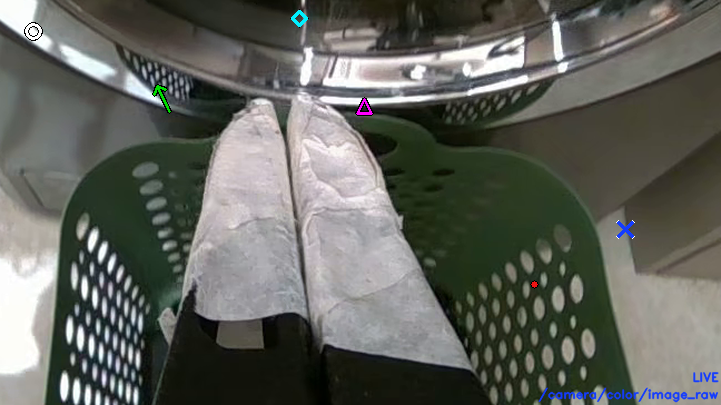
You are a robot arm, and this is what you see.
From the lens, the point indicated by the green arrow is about 490 mm away.
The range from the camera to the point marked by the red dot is 651 mm.
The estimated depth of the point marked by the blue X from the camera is 944 mm.
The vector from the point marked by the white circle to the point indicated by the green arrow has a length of 90 mm.
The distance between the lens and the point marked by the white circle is 438 mm.
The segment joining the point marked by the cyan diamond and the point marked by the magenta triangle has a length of 84 mm.
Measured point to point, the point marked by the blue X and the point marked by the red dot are 339 mm apart.
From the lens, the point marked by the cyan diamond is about 444 mm away.
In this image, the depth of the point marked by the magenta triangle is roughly 502 mm.
